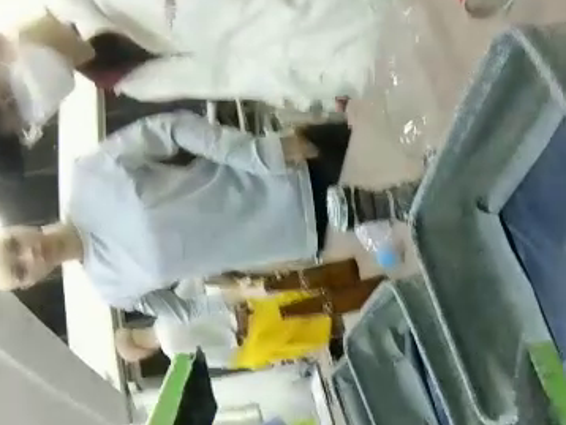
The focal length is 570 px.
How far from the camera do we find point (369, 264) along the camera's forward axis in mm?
1045

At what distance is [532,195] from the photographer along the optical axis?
0.464 meters

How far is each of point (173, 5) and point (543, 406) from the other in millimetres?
864

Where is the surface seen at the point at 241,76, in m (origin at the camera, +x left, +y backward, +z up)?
(0.072, -0.933, 0.224)

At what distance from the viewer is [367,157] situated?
3.081 ft

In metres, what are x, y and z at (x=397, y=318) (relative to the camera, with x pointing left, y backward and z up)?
(-0.169, -0.832, -0.158)

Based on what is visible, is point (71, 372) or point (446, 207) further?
point (71, 372)

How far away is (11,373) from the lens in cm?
307.8

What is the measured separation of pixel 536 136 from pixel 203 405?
1.284 ft

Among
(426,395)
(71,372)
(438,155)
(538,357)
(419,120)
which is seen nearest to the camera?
(538,357)

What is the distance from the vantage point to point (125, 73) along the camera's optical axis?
37.87 inches

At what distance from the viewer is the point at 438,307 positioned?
1.697 feet

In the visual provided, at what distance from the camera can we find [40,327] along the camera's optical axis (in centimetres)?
359.6

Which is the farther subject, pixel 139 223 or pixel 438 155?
pixel 139 223

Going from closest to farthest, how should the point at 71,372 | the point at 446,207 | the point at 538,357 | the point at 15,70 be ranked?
1. the point at 538,357
2. the point at 446,207
3. the point at 15,70
4. the point at 71,372

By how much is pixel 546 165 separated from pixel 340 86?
531 mm

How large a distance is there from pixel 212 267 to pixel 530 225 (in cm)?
100.5

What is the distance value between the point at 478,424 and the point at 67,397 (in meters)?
3.794

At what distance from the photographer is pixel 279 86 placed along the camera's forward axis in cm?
93.9

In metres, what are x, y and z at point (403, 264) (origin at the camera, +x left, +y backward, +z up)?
(-0.184, -0.859, -0.080)

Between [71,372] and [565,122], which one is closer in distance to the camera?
[565,122]

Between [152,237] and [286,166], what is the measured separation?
35.3 centimetres

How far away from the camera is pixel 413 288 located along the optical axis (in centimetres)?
61.2
